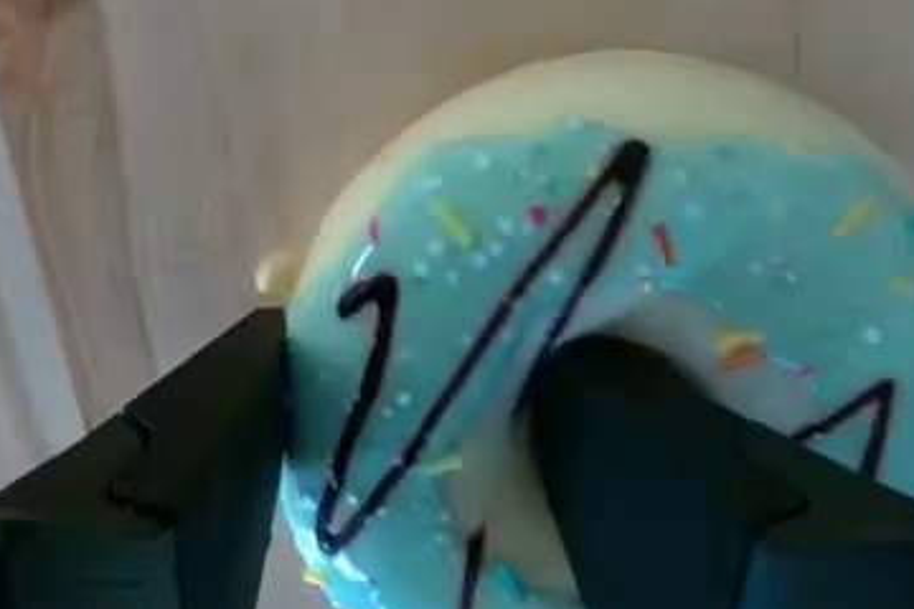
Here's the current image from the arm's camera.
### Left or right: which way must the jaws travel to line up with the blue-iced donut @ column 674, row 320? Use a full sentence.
To center on the blue-iced donut @ column 674, row 320, the arm must translate right.

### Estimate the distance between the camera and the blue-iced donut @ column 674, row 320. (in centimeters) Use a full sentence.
The scene depth at the blue-iced donut @ column 674, row 320 is 9.0 cm.

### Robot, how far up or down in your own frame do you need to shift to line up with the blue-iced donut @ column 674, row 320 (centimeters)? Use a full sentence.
In the wrist view, the vertical jog that puts the tool tip in line with the blue-iced donut @ column 674, row 320 is 1.3 cm up.

